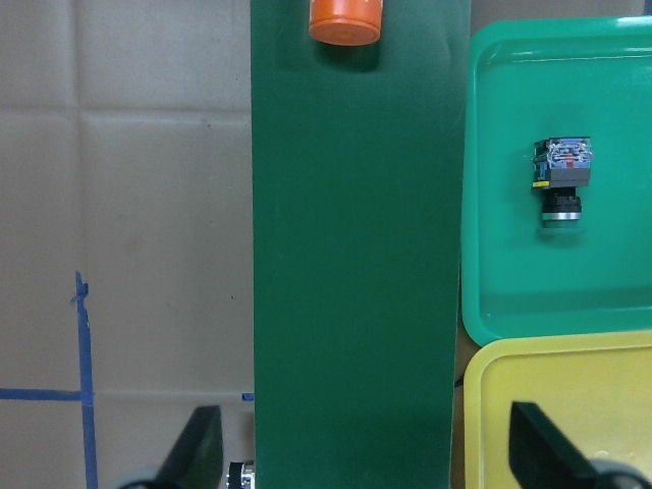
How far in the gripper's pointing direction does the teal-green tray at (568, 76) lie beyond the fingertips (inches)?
9.7 inches.
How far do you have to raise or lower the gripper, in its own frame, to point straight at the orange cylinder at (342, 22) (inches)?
Up: 7.1 inches.
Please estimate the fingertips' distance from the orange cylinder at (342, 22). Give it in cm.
22.6 centimetres.
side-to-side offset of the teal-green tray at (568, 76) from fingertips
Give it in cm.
Right: 18.8 centimetres.
